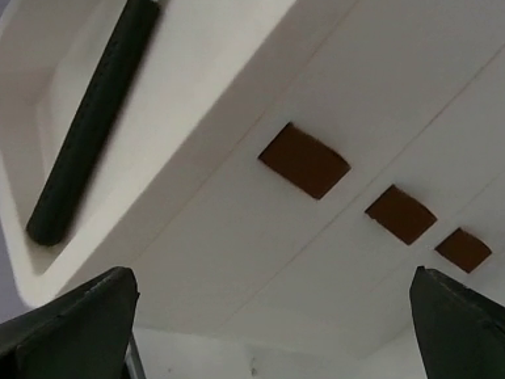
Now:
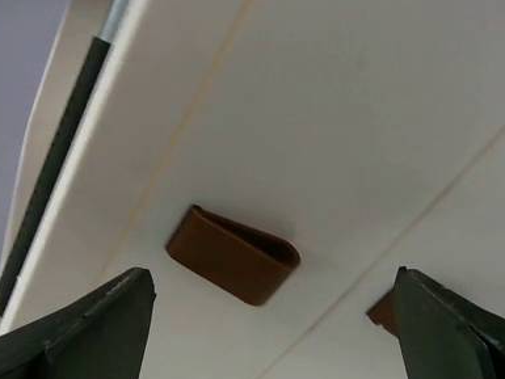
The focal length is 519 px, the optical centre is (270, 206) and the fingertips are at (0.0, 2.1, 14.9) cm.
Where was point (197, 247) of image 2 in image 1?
[283, 155]
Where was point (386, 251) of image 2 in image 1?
[395, 157]
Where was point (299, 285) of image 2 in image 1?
[334, 187]
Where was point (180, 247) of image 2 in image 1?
[270, 155]
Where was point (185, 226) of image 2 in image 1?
[278, 139]
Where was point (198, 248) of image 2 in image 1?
[284, 155]
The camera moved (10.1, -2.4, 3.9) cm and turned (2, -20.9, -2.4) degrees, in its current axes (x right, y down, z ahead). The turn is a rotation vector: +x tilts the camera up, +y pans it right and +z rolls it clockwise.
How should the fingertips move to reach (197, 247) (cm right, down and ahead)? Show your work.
Same point in image 1: (283, 155)
Lens distortion: small
Corrected for the turn = (283, 155) rotated by (-2, 20.9, 2.4) degrees = (485, 175)
Parallax in x = 485 - 197 = 288 px
Pixels from centre = 485 - 270 = 215 px
Depth = (focal length · move right - pixels from centre · move ahead) / parallax = (519 · 10.1 - 215 · 3.9) / 288 = (5241.9 - 838.5) / 288 = 4403.4 / 288 = 15.3 cm
Right of the camera = (x - centre x) · depth / focal length = (197 - 270) · 15.3 / 519 = -2.2 cm
Down from the camera = (y - centre y) · depth / focal length = (247 - 206) · 15.3 / 519 = 1.2 cm
Offset = (right, down, depth) - fingertips = (-2.2, 1.2, 15.3) - (0.0, 2.1, 14.9) = (-2.2, -0.9, 0.4) cm
Would closing now pinch that exact spot? maybe
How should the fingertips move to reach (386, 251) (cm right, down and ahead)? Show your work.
Same point in image 1: (395, 157)
Lens distortion: small
Corrected for the turn = (395, 157) rotated by (-2, 20.9, 2.4) degrees = (627, 179)
Parallax in x = 627 - 386 = 241 px
Pixels from centre = 627 - 270 = 357 px
Depth = (focal length · move right - pixels from centre · move ahead) / parallax = (519 · 10.1 - 357 · 3.9) / 241 = (5241.9 - 1392.3) / 241 = 3849.6 / 241 = 16.0 cm
Right of the camera = (x - centre x) · depth / focal length = (386 - 270) · 16.0 / 519 = 3.6 cm
Down from the camera = (y - centre y) · depth / focal length = (251 - 206) · 16.0 / 519 = 1.4 cm
Offset = (right, down, depth) - fingertips = (3.6, 1.4, 16.0) - (0.0, 2.1, 14.9) = (3.6, -0.7, 1.1) cm
Would closing now pinch that exact spot? maybe
